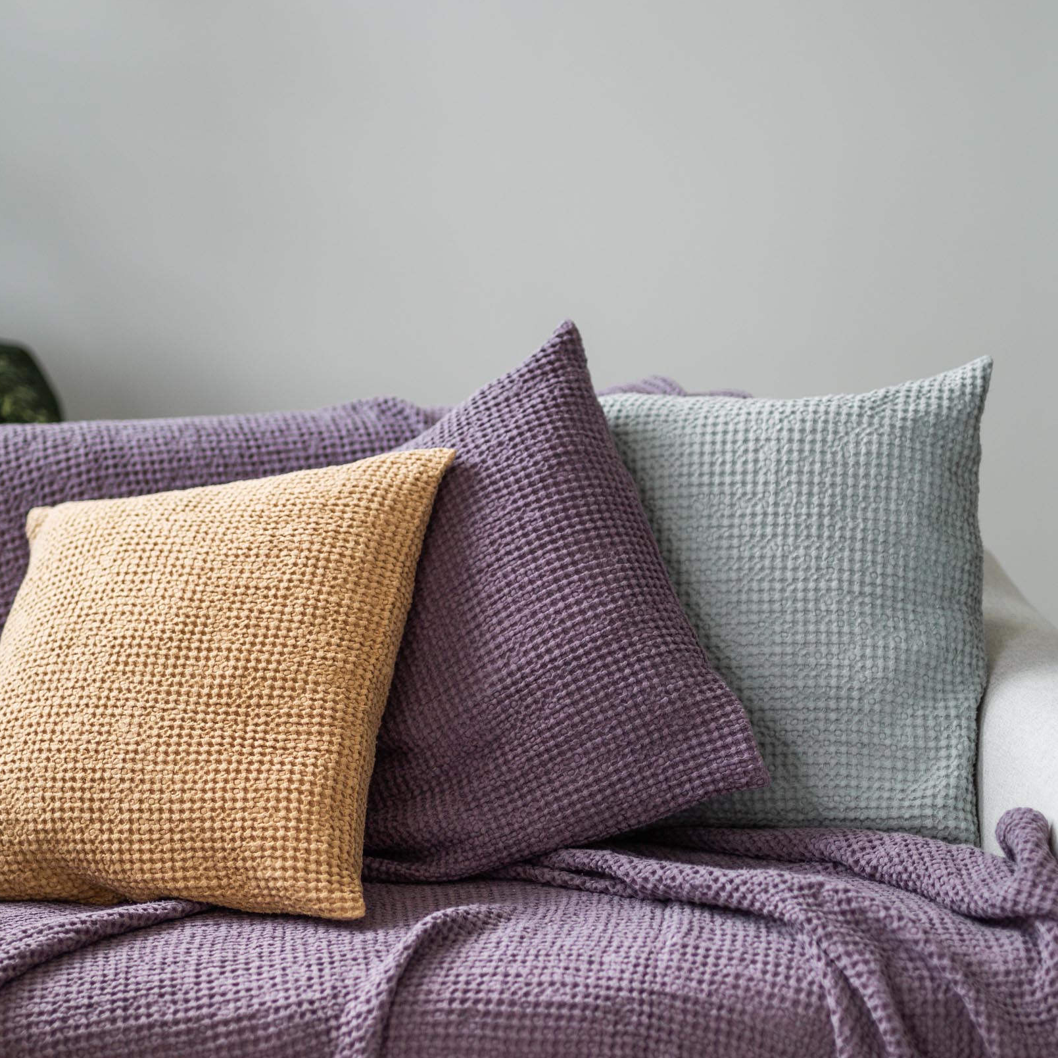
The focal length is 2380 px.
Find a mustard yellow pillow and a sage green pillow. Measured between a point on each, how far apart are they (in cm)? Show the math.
Mustard yellow pillow: at (193, 696), depth ≈ 223.7 cm
Sage green pillow: at (830, 588), depth ≈ 236.6 cm
Gap in the image plane ≈ 62.9 cm
Depth gap = 236.6 − 223.7 = 12.9 cm
Total distance = √(gap in the image plane² + depth gap²) = √(62.9² + 12.9²) = 64.2 cm
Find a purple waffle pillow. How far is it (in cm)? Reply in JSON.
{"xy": [542, 649], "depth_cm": 229.1}
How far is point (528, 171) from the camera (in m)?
3.444
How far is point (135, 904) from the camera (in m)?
2.208
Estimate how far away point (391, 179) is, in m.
3.464
